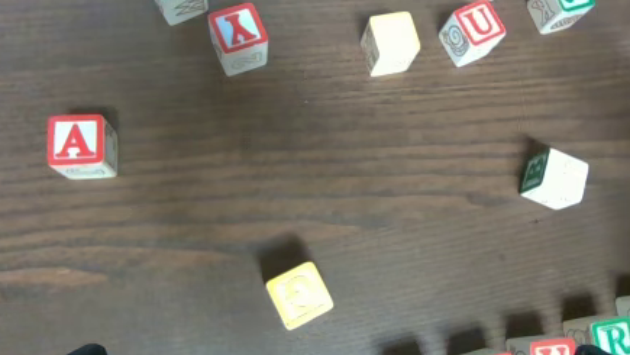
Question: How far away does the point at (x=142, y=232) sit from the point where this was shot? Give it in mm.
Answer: Approximately 295 mm.

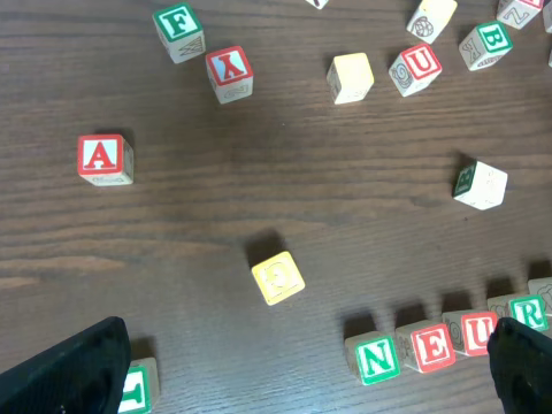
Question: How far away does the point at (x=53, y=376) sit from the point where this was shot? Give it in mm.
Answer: Approximately 74 mm.

